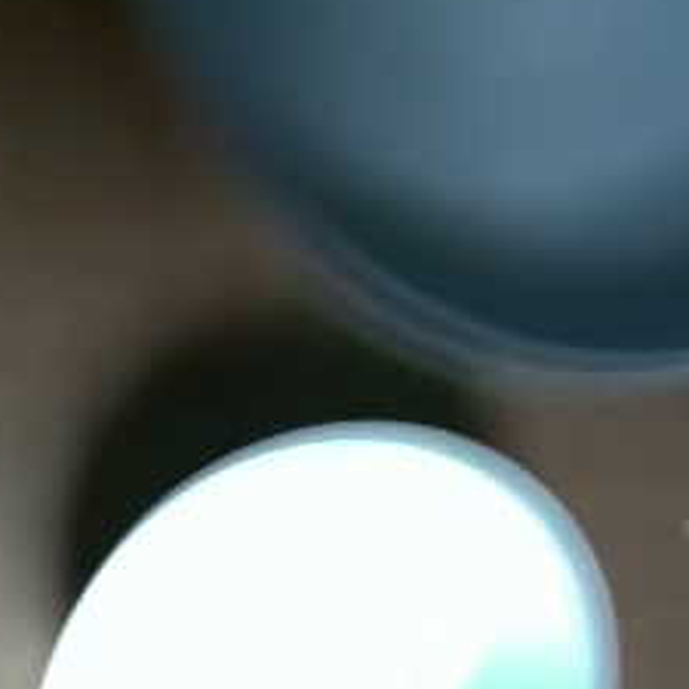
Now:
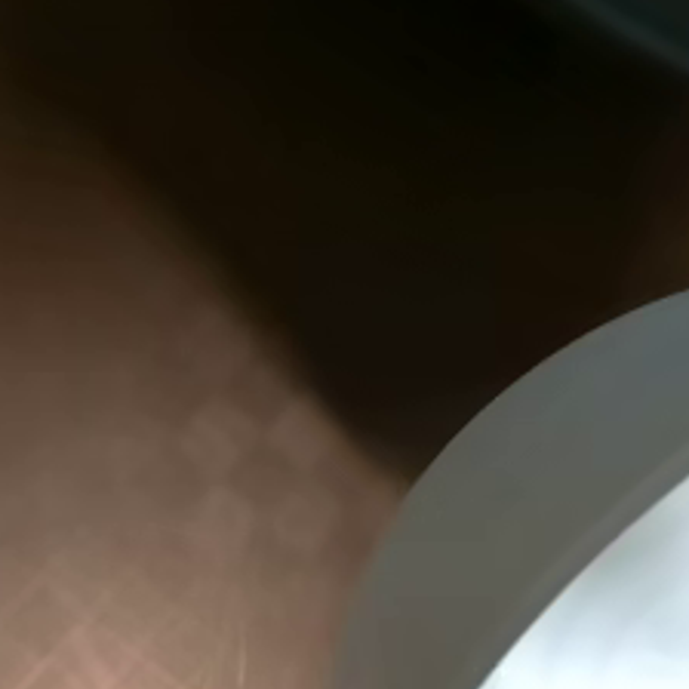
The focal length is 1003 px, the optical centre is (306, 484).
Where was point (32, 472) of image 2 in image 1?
out of view
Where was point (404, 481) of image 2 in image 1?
hidden
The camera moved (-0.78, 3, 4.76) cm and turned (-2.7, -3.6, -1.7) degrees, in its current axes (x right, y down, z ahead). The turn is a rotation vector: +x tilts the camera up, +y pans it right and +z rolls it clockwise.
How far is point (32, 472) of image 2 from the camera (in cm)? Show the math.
Same point in image 1: out of view, so can't triangulate
Estimated depth ≈ 18.9 cm
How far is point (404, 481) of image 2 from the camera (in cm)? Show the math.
Same point in image 1: hidden, so can't triangulate
Estimated depth ≈ 20.5 cm
